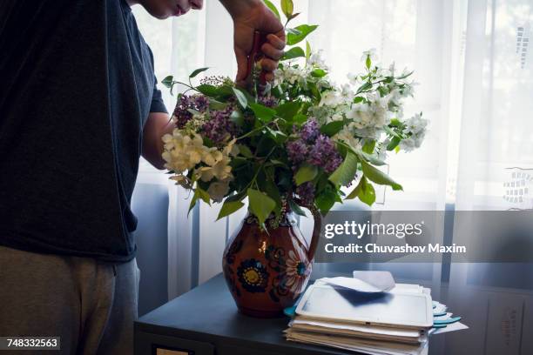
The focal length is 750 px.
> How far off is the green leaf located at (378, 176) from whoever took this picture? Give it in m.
1.47
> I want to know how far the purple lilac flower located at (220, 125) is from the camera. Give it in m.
1.50
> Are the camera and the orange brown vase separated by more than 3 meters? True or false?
false
